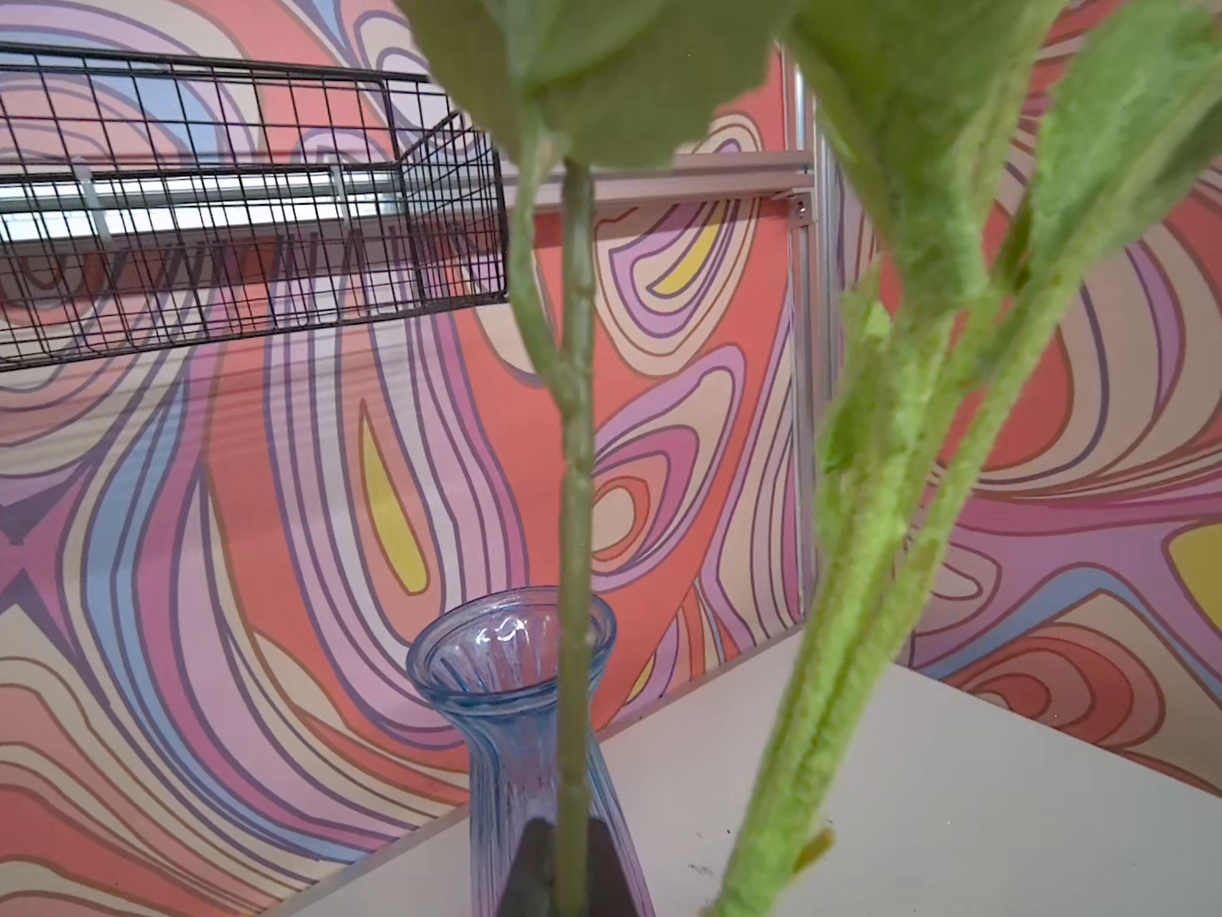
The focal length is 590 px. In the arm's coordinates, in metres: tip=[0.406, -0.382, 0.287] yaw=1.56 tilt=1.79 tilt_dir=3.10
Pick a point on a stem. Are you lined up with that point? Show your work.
Stem: at (577, 174)
Going straight down, the gripper lands at: (557, 863)
Offset right in the image ≈ 0.015 m
Offset up in the image ≈ -0.006 m (measured in the arm's xy plane; from this camera angle, the point appears above the landing spot)
Image right, in the arm's axes = (cos(yaw), sin(yaw)) = (cos(1.56), sin(1.56)) = (0.011, 1.000)
Image up, in the arm's axes = (-sin(yaw), cos(yaw)) = (-1.000, 0.011)
Move = offset right × image right + offset up × image up = 0.015 × (0.011, 1.000) + (-0.006) × (-1.000, 0.011) = (0.006, 0.015) m
Goal = tip + move = (0.406, -0.382) + (0.006, 0.015) = (0.412, -0.367) m
Length of the move = √(0.006² + 0.015²) = 0.016 m
Lined up (within 0.02 m)? 0.016 < 0.02, so yes
